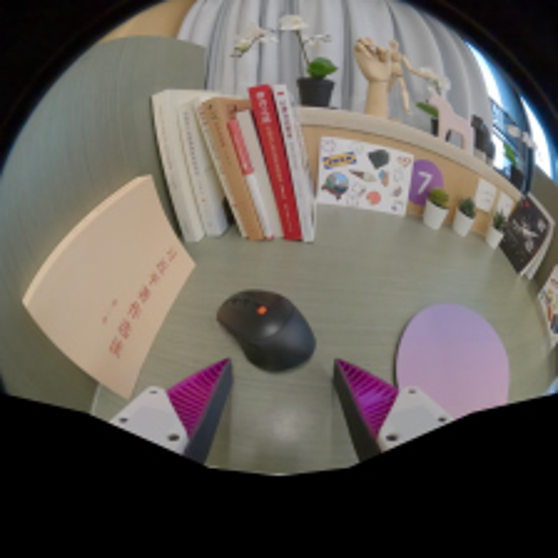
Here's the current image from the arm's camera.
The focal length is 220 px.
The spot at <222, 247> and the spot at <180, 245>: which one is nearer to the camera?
The spot at <180, 245>.
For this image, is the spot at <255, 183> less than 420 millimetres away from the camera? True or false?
True.
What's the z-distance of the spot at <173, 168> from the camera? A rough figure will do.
About 259 millimetres.
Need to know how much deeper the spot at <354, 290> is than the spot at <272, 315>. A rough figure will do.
About 75 millimetres.
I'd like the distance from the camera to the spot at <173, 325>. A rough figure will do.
About 235 millimetres.
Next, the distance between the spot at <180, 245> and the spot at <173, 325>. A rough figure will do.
About 114 millimetres.
